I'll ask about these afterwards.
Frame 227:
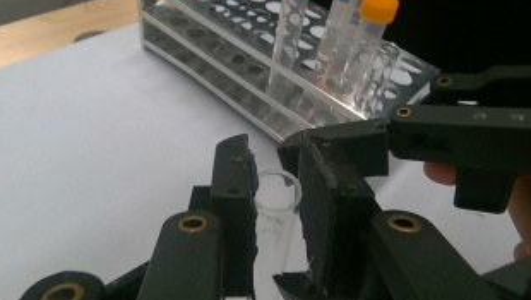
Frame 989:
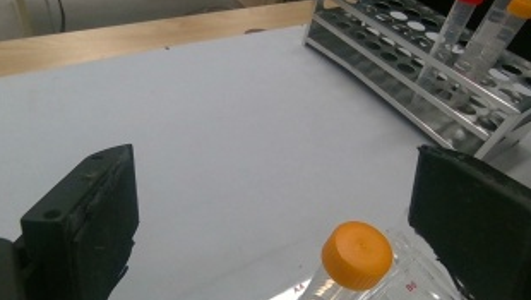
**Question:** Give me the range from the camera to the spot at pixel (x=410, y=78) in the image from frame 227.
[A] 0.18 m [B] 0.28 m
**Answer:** B

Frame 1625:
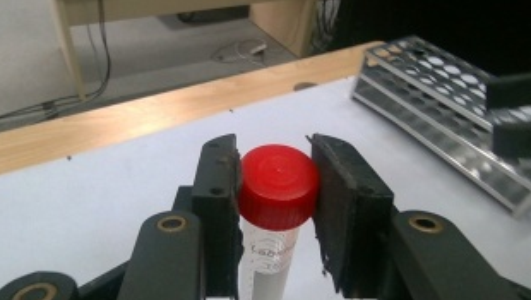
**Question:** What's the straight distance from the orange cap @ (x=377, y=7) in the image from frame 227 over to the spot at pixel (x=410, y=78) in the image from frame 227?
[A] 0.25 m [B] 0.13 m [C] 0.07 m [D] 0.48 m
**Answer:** C

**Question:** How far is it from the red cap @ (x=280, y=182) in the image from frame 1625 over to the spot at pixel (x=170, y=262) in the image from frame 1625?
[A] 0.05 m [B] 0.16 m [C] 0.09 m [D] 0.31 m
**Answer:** A

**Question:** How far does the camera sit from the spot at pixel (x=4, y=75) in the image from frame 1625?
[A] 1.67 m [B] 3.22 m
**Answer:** A

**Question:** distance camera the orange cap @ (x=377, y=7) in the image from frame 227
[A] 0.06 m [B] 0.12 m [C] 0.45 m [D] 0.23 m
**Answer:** D

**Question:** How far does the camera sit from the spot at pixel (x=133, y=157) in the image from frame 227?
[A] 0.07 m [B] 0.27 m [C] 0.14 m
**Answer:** B

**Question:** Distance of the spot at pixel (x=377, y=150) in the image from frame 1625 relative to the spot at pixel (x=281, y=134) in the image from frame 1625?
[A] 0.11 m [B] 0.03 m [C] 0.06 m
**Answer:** A

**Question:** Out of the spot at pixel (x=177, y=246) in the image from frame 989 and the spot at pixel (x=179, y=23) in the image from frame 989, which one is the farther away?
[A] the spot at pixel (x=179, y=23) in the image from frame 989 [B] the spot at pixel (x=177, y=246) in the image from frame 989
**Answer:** A

